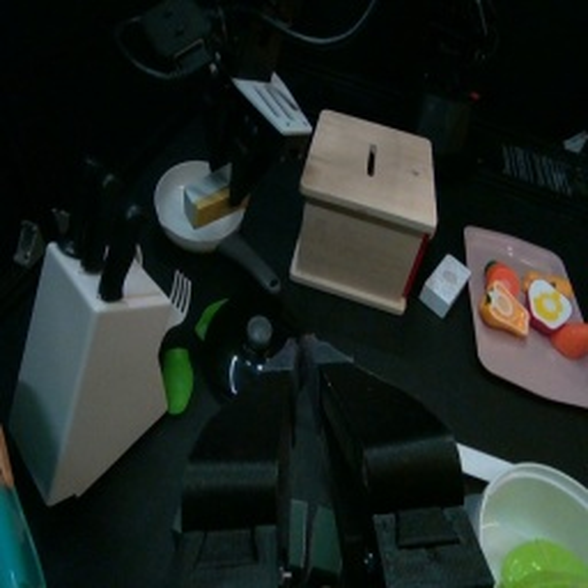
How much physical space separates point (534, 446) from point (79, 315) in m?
0.435

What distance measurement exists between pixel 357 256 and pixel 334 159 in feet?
0.292

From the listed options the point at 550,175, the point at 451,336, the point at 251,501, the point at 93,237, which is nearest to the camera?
the point at 251,501

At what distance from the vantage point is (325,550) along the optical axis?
272mm

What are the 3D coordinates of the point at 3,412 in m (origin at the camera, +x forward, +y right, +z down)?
(0.334, -0.273, 0.081)

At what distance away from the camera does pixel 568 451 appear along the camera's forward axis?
38.0 cm

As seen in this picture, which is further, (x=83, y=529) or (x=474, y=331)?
(x=474, y=331)

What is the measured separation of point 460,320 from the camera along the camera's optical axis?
1.512 feet

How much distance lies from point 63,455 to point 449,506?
284mm

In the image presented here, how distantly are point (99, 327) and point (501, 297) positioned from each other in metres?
0.451

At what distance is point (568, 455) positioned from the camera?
14.85 inches

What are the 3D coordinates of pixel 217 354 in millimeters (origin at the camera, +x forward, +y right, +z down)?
(361, -78, 44)

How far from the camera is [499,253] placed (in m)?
0.538

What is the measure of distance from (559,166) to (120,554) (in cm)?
83.0

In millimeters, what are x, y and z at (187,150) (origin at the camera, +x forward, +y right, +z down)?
(587, -177, -180)

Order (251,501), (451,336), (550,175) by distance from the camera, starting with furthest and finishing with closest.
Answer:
(550,175) > (451,336) > (251,501)

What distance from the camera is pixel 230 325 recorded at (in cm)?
37.8

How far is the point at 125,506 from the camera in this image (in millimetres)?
300

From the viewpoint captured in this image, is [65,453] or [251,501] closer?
[251,501]

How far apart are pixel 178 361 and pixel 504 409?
13.98 inches

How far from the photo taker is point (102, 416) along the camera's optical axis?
275mm

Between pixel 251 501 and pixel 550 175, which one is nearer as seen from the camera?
pixel 251 501

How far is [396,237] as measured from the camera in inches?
15.83
